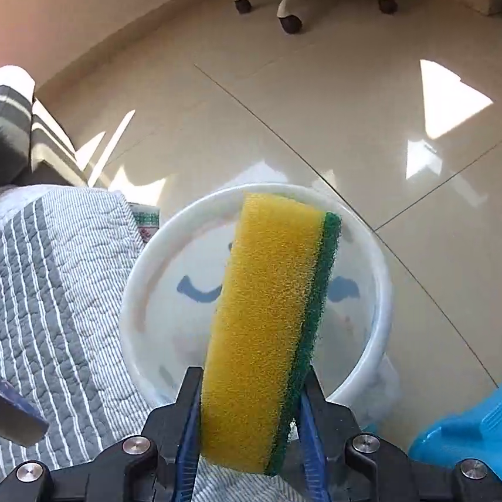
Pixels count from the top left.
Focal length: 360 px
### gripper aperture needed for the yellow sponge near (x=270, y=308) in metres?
~0.031 m

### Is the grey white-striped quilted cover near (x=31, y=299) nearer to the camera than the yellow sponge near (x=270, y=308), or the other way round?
the yellow sponge

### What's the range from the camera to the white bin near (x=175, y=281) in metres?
~0.304 m

